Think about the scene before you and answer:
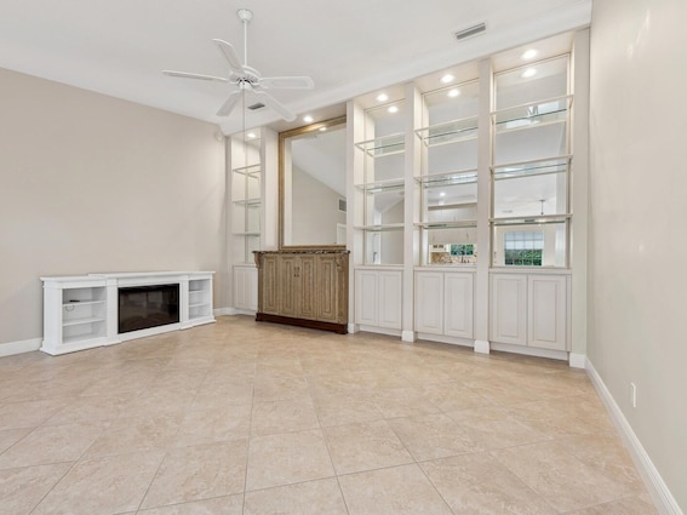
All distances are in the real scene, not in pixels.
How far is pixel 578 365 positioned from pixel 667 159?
2.54 meters

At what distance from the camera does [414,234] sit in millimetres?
4409

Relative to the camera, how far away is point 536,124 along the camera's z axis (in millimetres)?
3876

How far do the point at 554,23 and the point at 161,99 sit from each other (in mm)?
5317

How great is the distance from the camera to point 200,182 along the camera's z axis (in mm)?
5972

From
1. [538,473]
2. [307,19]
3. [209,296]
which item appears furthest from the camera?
[209,296]

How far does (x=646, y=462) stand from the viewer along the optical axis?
162cm

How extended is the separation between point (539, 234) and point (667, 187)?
2480 mm

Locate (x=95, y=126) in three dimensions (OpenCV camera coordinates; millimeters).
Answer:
(-3525, -1855, 4622)

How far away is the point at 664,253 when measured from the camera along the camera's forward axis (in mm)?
1495

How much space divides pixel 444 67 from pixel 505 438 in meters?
3.98

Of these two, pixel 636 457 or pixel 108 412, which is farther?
pixel 108 412

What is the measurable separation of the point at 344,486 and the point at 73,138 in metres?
5.37

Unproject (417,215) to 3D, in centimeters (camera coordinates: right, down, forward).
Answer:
(100, -58, 446)

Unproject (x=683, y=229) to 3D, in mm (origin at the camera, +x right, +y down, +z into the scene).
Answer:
(1364, -112, 1322)

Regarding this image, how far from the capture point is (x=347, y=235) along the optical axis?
4934 mm

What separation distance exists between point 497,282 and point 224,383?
3096 mm

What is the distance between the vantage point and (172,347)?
410 cm

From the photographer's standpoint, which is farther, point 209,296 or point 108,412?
point 209,296

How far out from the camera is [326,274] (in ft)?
16.2

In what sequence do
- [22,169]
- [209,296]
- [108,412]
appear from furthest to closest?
[209,296]
[22,169]
[108,412]

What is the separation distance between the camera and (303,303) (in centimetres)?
514
